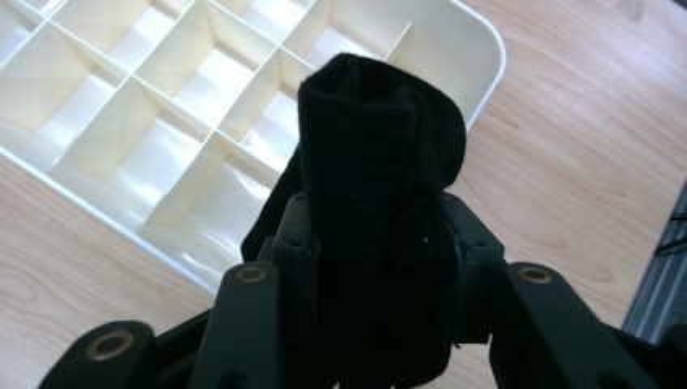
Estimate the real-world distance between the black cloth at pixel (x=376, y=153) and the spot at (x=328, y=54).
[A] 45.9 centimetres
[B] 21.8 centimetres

[B] 21.8 centimetres

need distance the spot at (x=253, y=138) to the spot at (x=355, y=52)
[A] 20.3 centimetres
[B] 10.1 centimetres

[B] 10.1 centimetres

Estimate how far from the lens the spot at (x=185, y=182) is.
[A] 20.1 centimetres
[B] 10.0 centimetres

[A] 20.1 centimetres

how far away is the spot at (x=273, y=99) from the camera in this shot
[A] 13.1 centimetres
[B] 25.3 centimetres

[B] 25.3 centimetres

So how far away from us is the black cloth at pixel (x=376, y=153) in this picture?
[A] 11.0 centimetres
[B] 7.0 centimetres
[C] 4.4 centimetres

[B] 7.0 centimetres

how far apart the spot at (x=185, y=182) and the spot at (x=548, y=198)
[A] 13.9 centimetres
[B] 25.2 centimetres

[B] 25.2 centimetres

